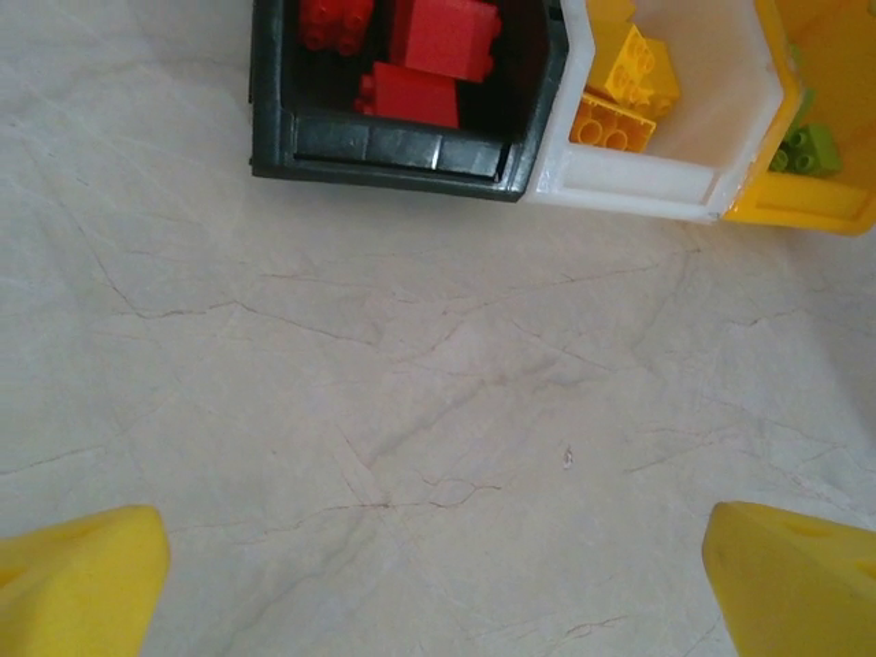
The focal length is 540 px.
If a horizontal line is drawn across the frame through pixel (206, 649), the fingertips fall above it.
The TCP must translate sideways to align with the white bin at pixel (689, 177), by 5.2 inches to the right.
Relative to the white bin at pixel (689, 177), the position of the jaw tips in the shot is lower.
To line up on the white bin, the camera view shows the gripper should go up.
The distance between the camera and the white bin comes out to 10.7 inches.
